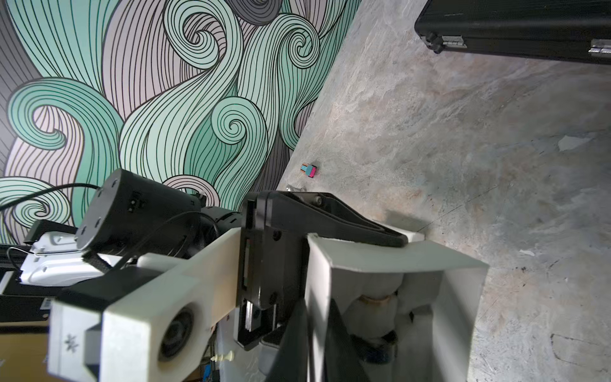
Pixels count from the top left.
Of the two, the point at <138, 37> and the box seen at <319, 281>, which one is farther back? The point at <138, 37>
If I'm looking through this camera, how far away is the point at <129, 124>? 548 millimeters
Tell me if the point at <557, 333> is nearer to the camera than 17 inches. Yes
